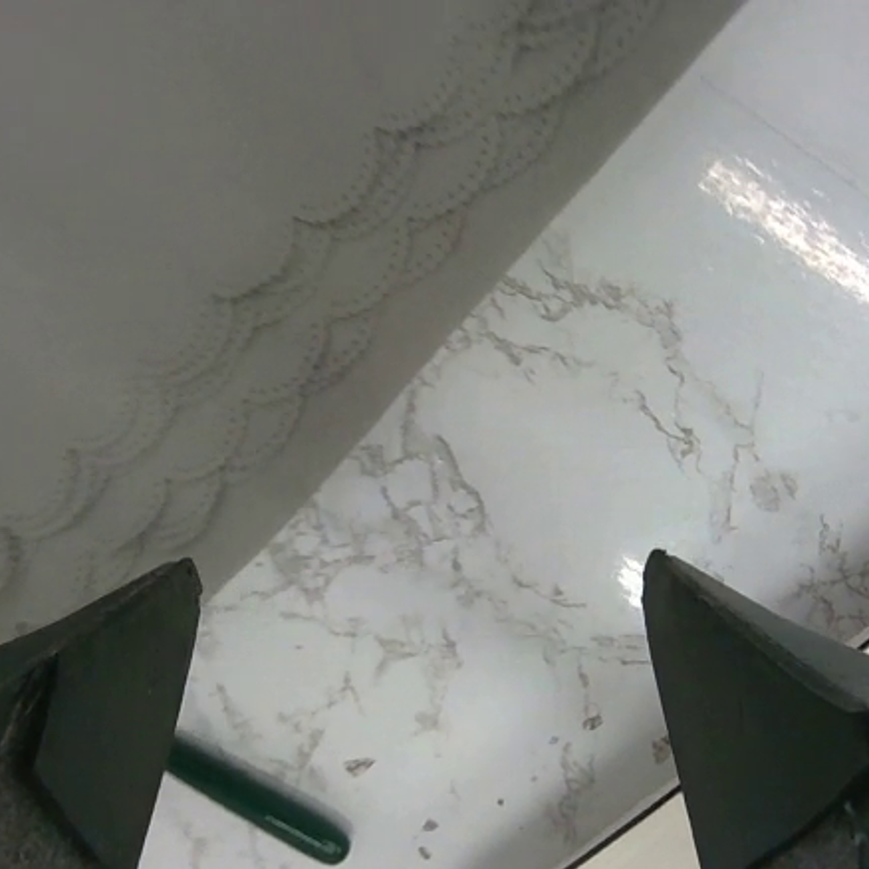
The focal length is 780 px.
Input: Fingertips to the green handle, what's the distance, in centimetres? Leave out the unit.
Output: 16.5
